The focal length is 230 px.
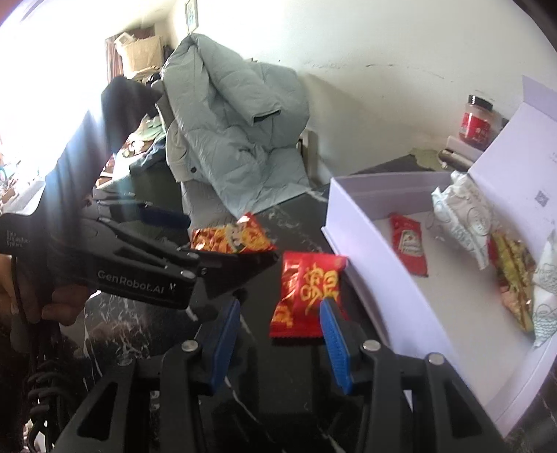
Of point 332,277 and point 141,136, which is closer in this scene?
point 332,277

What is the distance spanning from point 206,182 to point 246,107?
0.853ft

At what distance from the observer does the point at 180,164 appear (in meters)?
0.623

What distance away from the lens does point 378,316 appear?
137 mm

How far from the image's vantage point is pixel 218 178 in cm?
58.6

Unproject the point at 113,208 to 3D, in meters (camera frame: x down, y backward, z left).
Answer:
(-0.017, -0.142, 0.129)

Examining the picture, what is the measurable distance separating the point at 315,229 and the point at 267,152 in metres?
0.603

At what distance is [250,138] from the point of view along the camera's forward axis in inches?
26.86

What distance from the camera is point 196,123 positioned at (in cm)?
54.0

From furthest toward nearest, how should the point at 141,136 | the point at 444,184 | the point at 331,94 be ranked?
the point at 141,136 > the point at 331,94 > the point at 444,184

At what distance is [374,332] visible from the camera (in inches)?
5.40

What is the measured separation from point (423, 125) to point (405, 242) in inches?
17.39

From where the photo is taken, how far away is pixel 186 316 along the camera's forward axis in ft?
0.506

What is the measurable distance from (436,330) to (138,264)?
0.144 metres

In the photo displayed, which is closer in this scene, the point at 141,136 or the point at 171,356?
the point at 171,356

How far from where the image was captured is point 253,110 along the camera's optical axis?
587 mm

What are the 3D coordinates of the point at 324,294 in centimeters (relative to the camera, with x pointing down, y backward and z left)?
(4.5, -14.2, -3.0)
